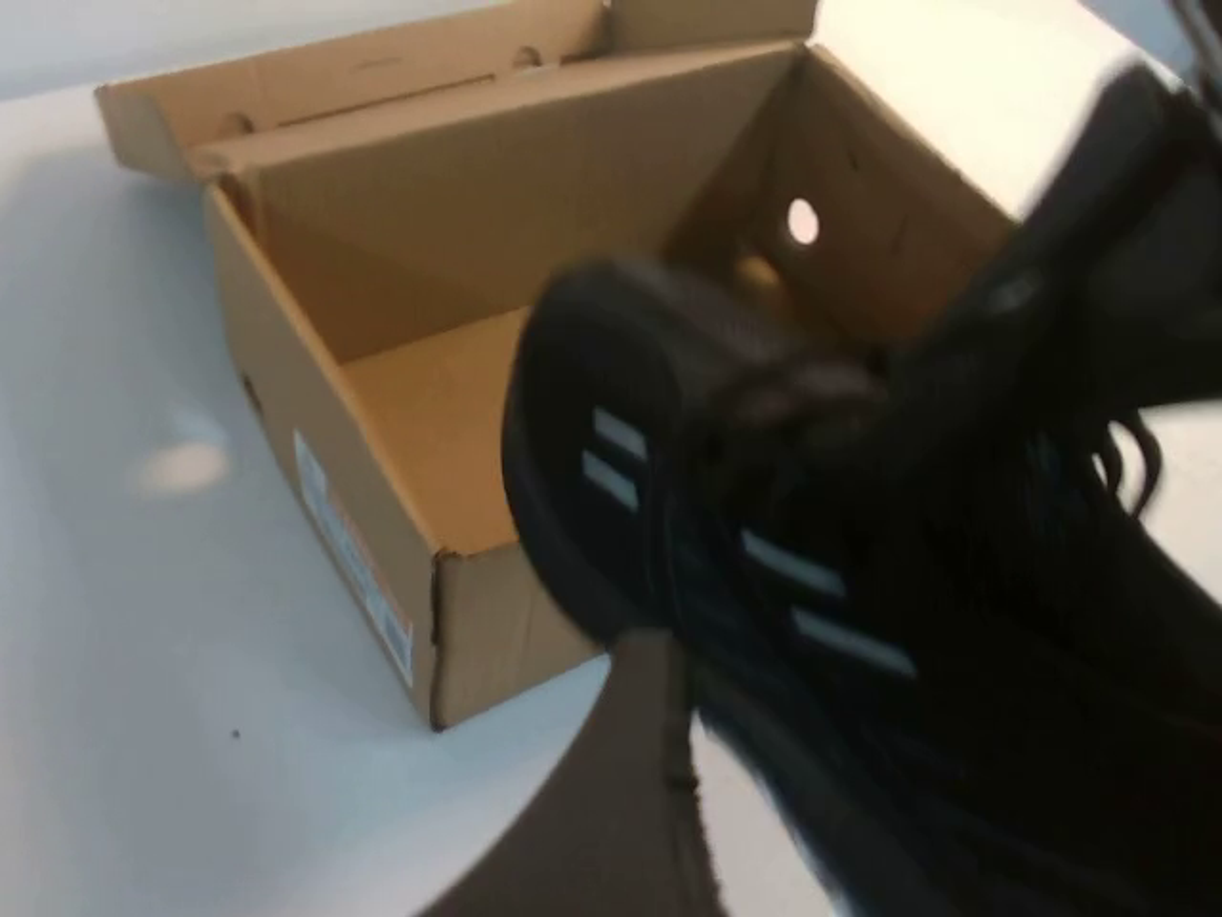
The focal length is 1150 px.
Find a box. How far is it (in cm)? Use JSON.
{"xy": [401, 180], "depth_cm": 52.7}
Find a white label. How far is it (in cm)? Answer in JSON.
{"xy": [333, 520], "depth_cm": 48.1}
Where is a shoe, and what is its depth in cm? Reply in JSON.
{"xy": [930, 621], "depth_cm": 22.0}
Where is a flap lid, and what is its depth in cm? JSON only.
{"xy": [163, 115], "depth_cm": 53.9}
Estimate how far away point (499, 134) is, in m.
0.54
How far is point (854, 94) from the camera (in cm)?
57.6
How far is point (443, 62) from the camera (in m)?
0.71
